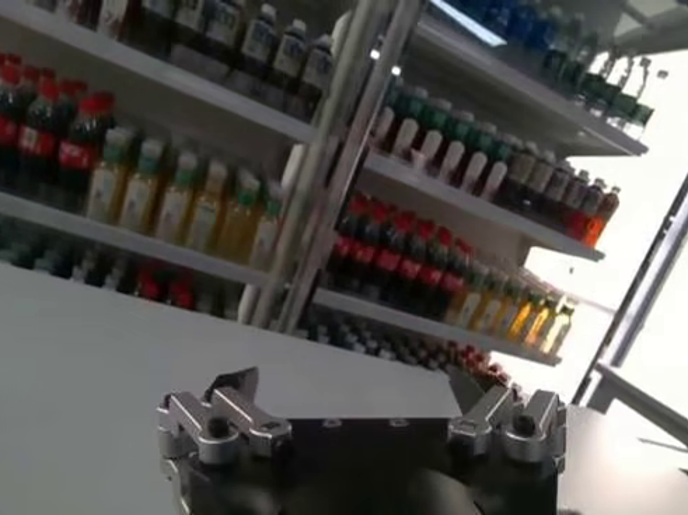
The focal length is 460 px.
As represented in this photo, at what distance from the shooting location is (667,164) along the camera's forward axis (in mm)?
1964

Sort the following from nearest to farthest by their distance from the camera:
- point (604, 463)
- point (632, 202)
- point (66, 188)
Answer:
point (604, 463) < point (66, 188) < point (632, 202)

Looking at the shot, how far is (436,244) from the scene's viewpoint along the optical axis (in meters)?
1.260

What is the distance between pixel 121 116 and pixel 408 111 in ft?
2.367

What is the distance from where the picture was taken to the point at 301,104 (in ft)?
3.572

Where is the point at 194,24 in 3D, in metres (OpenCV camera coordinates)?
(-0.314, -0.487, 0.959)

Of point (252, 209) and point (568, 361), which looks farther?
point (568, 361)

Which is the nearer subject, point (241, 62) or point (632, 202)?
point (241, 62)

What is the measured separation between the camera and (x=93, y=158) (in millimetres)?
941

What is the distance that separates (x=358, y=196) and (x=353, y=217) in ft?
0.729

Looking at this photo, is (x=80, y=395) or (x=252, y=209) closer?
(x=80, y=395)

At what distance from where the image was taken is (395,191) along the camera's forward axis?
4.958ft

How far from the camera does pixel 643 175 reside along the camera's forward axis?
6.471 feet

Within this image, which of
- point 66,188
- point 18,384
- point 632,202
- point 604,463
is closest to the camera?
point 18,384

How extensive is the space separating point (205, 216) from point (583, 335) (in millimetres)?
1258

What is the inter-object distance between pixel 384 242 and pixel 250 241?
34.9 cm

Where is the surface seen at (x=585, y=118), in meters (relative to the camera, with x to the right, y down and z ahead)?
(0.683, -0.394, 1.333)

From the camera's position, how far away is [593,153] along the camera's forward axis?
1597 millimetres

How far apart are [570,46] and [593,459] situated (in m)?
1.135

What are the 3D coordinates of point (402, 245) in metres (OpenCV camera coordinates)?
(0.154, -0.031, 1.226)

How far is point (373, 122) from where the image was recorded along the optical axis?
0.987 metres

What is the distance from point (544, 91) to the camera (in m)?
1.264

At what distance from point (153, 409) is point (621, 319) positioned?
141.2 centimetres
